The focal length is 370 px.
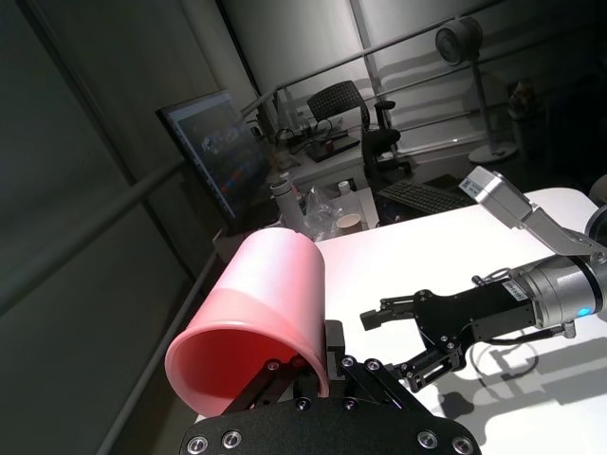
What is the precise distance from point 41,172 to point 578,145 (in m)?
2.521

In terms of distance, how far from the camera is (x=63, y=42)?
1.203m

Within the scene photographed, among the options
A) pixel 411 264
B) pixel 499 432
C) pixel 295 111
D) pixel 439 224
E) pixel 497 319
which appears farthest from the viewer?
pixel 295 111

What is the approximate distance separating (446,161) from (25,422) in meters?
3.233

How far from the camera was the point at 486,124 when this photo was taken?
2917 millimetres

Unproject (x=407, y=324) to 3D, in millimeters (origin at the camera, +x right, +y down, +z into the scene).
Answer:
(151, 138, 523)

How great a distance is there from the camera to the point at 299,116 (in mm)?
3589

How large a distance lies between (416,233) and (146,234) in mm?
981

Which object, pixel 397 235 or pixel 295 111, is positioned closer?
pixel 397 235

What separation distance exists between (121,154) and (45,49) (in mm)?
377

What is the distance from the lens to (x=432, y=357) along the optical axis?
0.310 meters

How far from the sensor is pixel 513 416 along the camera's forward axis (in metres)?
0.359

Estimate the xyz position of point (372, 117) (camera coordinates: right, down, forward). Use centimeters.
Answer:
(67.2, -102.6, 346.5)

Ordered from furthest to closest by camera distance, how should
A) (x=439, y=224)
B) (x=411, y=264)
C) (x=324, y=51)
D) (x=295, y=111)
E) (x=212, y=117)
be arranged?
(x=295, y=111) → (x=324, y=51) → (x=212, y=117) → (x=439, y=224) → (x=411, y=264)

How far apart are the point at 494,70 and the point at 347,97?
4.167ft

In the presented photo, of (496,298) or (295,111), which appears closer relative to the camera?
(496,298)

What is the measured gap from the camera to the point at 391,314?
38.9 centimetres

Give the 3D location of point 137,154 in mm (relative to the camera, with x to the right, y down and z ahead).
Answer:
(-630, -283, 1436)

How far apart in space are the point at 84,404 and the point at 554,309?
102.5 cm

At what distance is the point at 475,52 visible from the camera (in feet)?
8.368

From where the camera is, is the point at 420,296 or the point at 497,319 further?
the point at 420,296

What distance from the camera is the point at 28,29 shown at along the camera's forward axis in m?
1.088

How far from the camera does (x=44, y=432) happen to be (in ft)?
2.620
